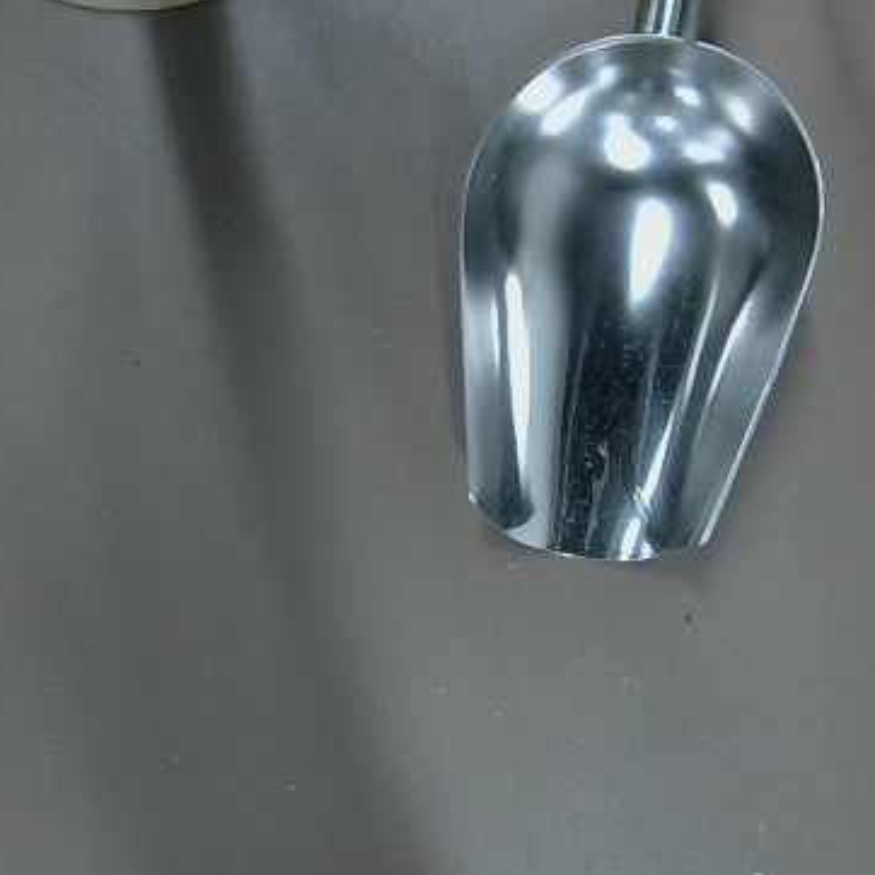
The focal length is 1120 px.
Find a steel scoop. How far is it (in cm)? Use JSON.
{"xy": [641, 213], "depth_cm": 30.5}
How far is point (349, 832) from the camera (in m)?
0.339
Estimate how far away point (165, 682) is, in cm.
34.2
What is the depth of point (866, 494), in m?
0.337
